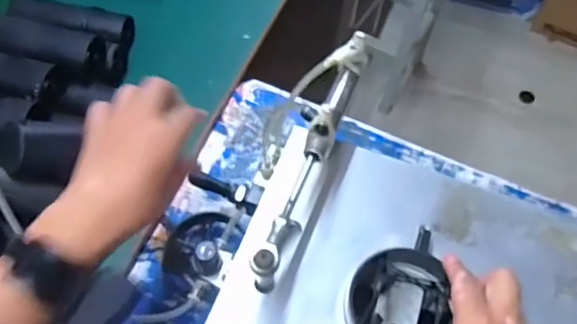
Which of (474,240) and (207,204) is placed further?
(207,204)

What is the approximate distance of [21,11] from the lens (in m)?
0.769

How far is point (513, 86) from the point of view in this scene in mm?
1850

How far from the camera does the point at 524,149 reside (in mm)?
1680

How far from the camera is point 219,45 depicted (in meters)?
0.833

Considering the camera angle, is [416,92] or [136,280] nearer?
[136,280]

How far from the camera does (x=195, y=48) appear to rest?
0.826m

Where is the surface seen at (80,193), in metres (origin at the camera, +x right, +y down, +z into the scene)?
(-0.157, 0.024, 0.426)

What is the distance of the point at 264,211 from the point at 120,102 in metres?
0.159

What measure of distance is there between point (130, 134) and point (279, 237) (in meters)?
0.146

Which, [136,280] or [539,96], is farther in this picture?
[539,96]

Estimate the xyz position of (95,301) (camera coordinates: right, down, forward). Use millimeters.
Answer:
(-135, 97, 392)

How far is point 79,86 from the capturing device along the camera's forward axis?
2.268 ft

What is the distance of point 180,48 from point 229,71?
8.5cm

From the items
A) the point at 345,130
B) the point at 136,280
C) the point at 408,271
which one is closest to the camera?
the point at 408,271

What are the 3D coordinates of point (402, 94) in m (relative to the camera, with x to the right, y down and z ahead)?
(0.350, -0.208, 1.733)

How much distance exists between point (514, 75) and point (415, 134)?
0.413 meters

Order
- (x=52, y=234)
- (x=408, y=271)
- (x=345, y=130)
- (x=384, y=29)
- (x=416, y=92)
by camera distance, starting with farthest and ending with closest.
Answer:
(x=384, y=29) > (x=416, y=92) > (x=345, y=130) > (x=408, y=271) > (x=52, y=234)

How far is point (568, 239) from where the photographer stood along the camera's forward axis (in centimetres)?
52.4

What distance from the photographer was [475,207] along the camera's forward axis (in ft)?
1.751

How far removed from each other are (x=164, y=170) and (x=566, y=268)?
36.6 centimetres

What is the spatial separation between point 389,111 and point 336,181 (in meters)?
1.239

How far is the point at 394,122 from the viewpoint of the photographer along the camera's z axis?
1.745m
